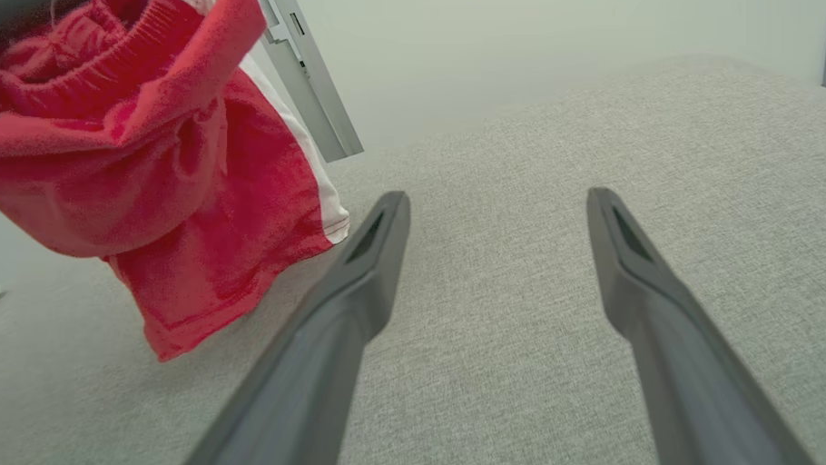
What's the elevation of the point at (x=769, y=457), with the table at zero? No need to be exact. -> about 14 cm
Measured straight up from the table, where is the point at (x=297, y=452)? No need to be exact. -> about 15 cm
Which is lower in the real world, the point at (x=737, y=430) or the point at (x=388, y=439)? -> the point at (x=388, y=439)
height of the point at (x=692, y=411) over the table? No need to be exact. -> about 14 cm
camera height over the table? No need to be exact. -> about 20 cm
